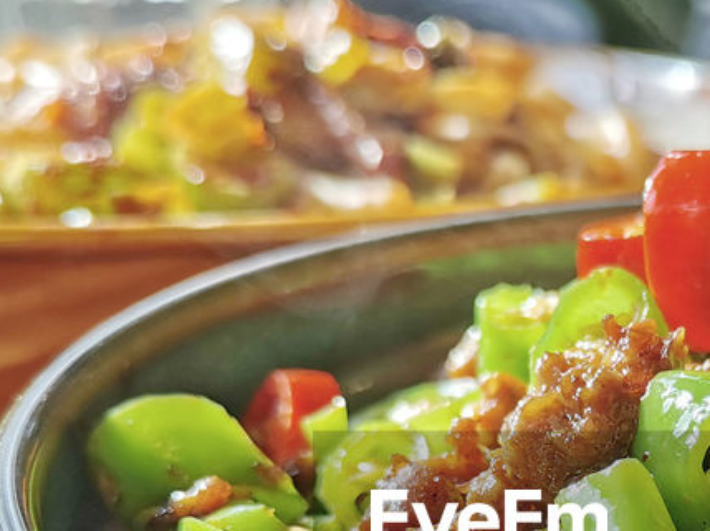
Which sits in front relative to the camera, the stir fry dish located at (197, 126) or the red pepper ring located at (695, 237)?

red pepper ring

